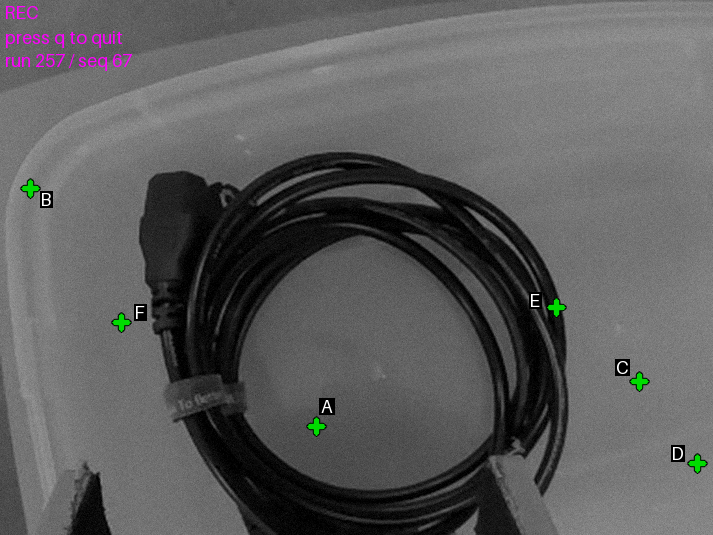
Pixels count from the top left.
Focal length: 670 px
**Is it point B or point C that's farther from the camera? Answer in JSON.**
{"estimate": "point C"}

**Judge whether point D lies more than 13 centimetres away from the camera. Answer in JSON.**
{"estimate": true}

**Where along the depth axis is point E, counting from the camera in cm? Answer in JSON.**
{"estimate_cm": 26.0}

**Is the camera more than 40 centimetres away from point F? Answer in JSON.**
{"estimate": false}

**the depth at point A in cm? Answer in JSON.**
{"estimate_cm": 29.0}

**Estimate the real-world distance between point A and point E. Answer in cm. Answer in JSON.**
{"estimate_cm": 11.5}

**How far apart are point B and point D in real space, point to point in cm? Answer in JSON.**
{"estimate_cm": 31.3}

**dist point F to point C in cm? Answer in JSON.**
{"estimate_cm": 23.2}

